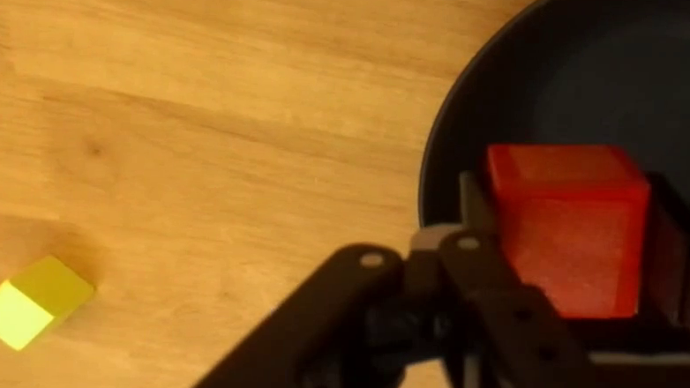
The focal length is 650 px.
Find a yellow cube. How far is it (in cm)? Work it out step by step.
Pixel: (46, 292)
Edges: (12, 278), (52, 326)
Apparent size = sqrt((52 - 12)^2 + (326 - 278)^2) = 62 px
Real size ≈ 3.0 cm
Distance from the camera = focal length * real size / apparent size = 650 * 3.0 / 62 = 31.5 cm
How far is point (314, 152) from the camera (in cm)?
29.2
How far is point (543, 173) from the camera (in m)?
0.158
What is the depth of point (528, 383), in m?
0.082
